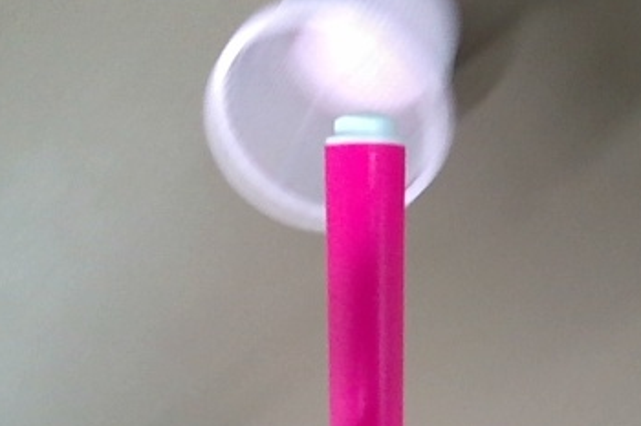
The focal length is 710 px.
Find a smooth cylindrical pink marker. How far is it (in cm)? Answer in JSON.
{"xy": [365, 154], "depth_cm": 11.5}
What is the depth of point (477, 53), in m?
0.332
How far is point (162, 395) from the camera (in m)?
0.527
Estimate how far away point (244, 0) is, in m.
0.326
